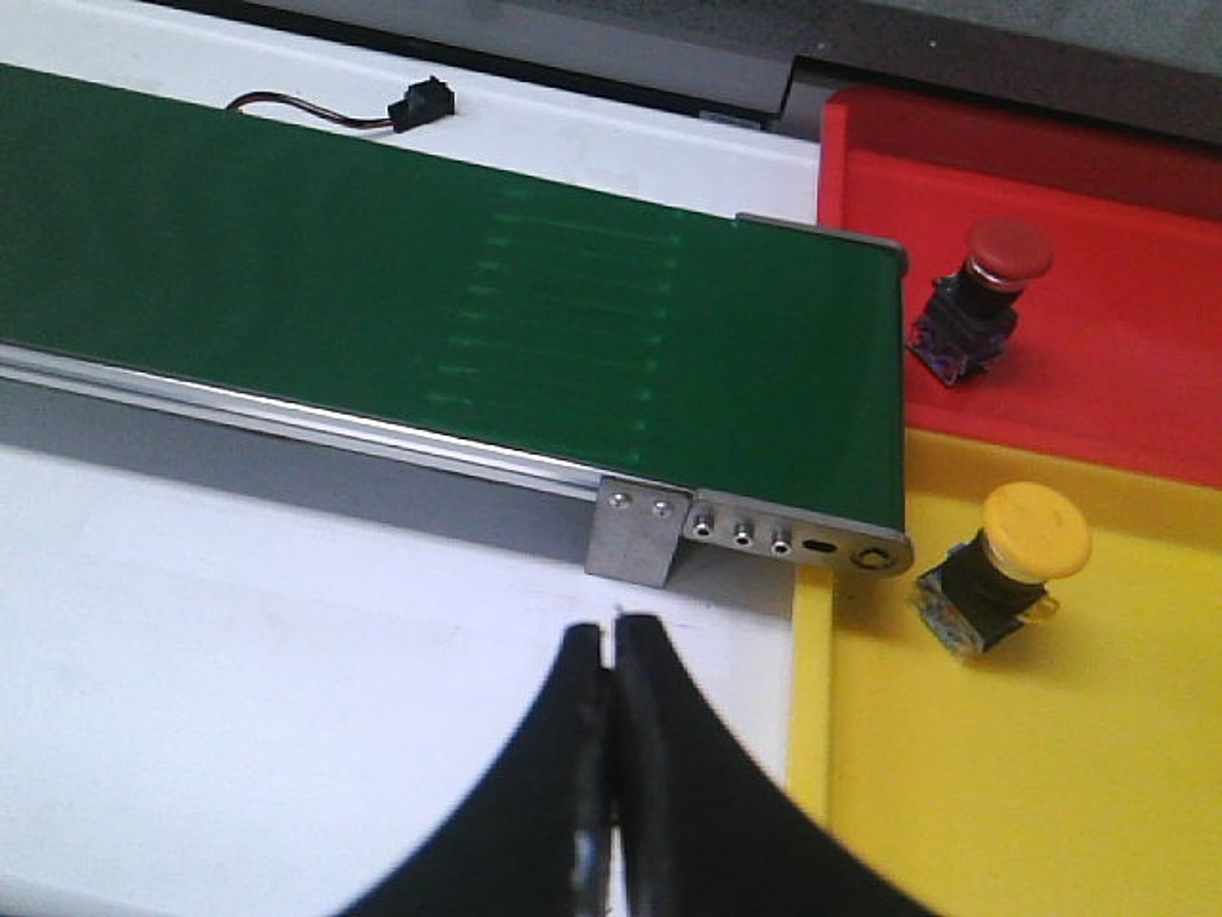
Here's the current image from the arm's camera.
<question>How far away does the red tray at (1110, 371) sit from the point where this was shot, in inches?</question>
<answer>19.0 in</answer>
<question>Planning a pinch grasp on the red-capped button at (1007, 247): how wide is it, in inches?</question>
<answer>1.4 in</answer>
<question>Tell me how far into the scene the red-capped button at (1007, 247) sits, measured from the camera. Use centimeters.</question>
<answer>41.4 cm</answer>
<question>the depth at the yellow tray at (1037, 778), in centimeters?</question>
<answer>35.3 cm</answer>
